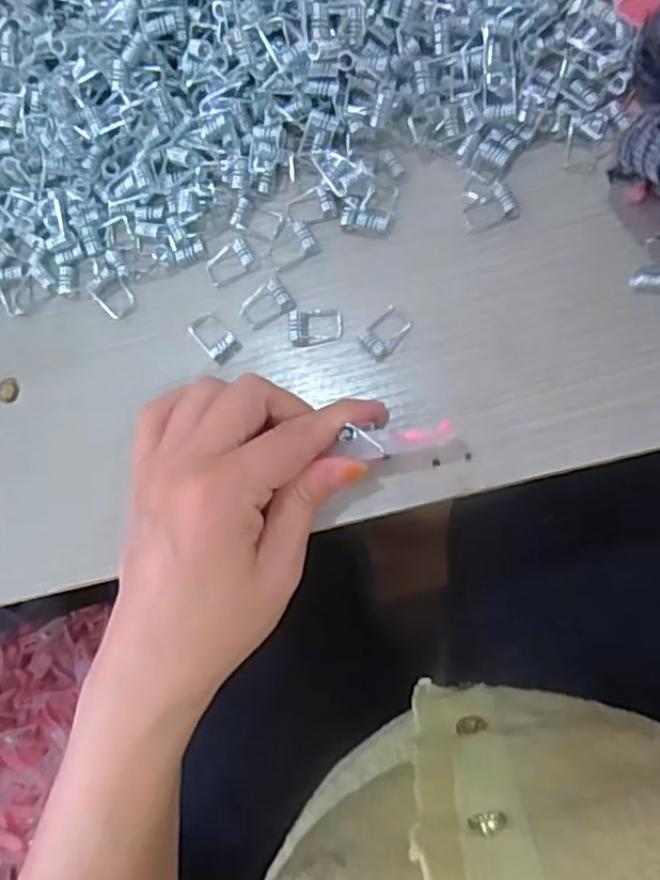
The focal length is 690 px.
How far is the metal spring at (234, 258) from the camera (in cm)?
31.2
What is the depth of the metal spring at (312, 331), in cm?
30.4
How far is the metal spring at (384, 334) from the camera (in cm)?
30.1
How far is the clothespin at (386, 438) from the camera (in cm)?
27.5
